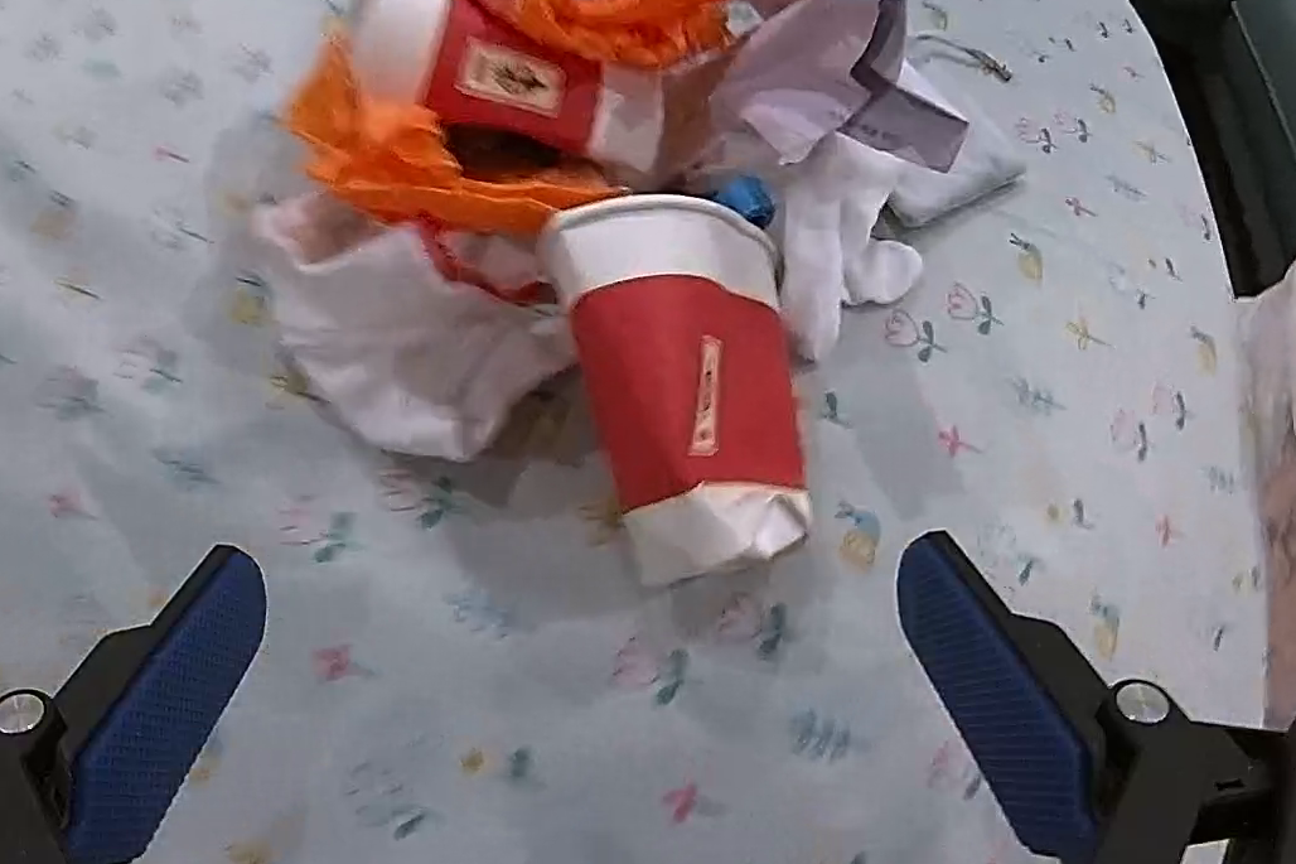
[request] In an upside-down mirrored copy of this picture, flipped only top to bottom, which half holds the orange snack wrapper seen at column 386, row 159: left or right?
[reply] Left
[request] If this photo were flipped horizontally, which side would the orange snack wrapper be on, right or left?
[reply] Right
